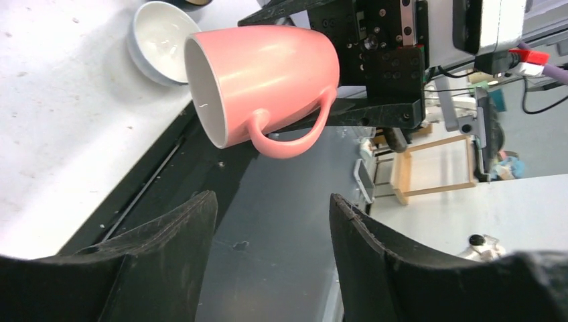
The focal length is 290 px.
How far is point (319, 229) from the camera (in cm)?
72.7
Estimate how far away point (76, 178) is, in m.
0.35
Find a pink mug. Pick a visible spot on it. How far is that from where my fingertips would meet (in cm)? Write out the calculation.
Where the fingertips would meet: at (272, 197), depth ~ 14.9 cm
Pink mug: at (263, 68), depth ~ 18.7 cm
Forward = object depth - fingertip depth = 18.7 - 14.9 = 3.8 cm
Right of the fingertips ~ -0.7 cm
Down from the fingertips ~ -7.9 cm
Distance = sqrt(forward**2 + right**2 + down**2) = sqrt(3.8**2 + (-0.7)**2 + (-7.9)**2) = 8.8 cm
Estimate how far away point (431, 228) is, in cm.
245.8
